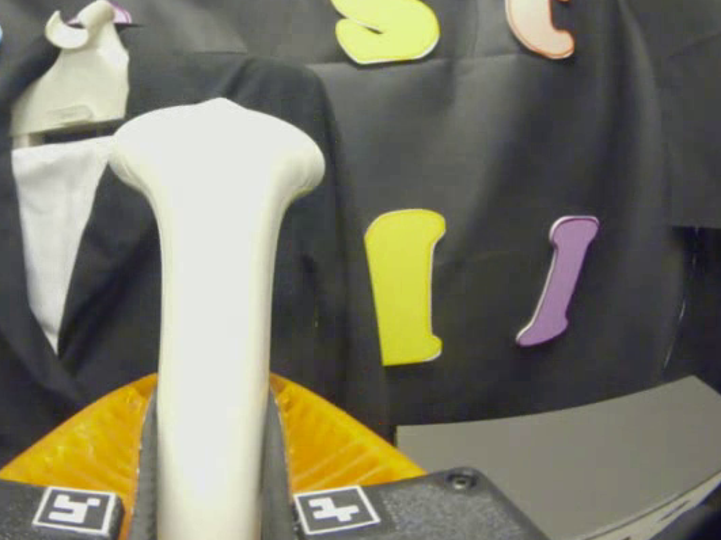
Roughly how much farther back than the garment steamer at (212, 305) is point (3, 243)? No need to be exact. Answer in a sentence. How much farther point (3, 243) is than the garment steamer at (212, 305) from the camera: 150 mm.
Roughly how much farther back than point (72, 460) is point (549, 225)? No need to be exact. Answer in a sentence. How much farther point (549, 225) is than point (72, 460) from the camera: 688 mm.
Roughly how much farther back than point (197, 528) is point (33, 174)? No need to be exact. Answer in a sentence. How much farther point (33, 174) is than point (197, 528) from the camera: 182 mm.
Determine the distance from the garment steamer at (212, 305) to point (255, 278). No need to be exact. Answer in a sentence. The real-world distance between the garment steamer at (212, 305) and point (255, 278) is approximately 16 mm.
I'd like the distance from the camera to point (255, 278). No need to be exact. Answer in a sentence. The distance between the camera and point (255, 278) comes out to 128 mm.
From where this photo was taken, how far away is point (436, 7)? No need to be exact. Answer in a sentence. From where the picture was taken, point (436, 7) is about 662 mm away.
